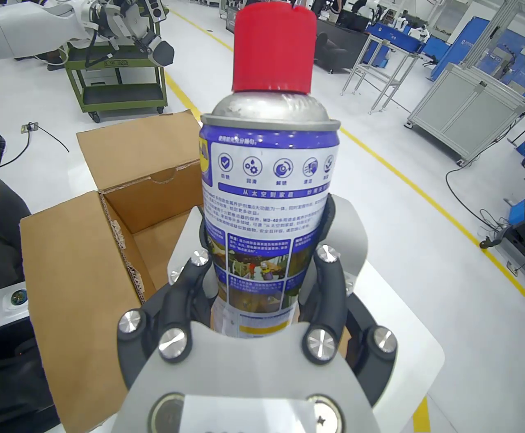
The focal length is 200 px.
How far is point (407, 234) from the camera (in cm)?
145.4
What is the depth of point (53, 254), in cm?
25.5
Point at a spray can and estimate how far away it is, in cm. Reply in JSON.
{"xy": [266, 196], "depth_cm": 7.5}
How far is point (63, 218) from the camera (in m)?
0.285
